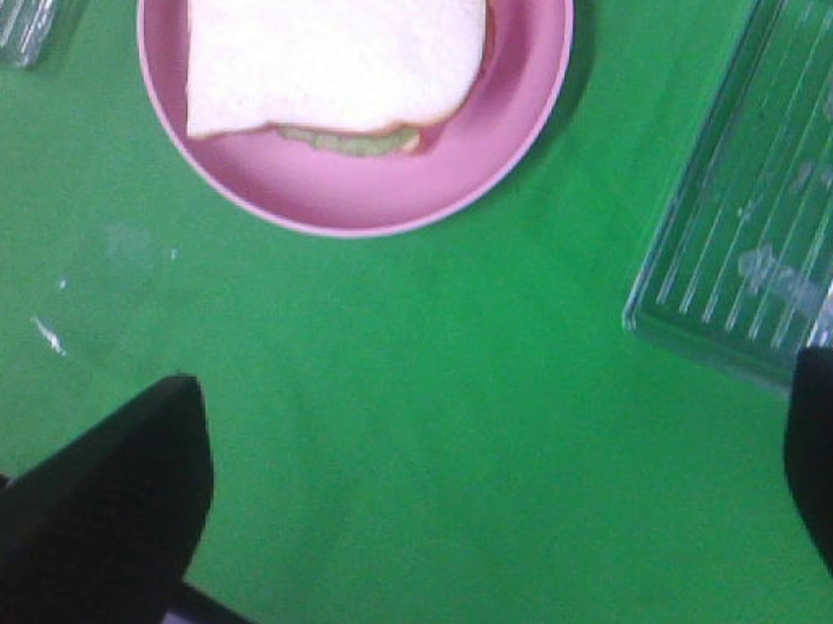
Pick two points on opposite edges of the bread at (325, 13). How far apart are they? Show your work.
True size ~ 12.7 cm
Edge pixels: (189, 15), (485, 11)
Size in the image = sqrt((485 - 189)**2 + (15 - 11)**2) = 296 px
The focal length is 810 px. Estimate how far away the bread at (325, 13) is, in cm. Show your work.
Distance = focal length * true size / size in the image = 810 * 12.7 / 296 = 34.8 cm
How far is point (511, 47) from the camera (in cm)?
38.8
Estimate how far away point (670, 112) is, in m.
0.387
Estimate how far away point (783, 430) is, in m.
0.379
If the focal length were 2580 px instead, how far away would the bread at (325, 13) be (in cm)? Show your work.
Distance = focal length * true size / size in the image = 2580 * 12.7 / 296 = 110.7 cm
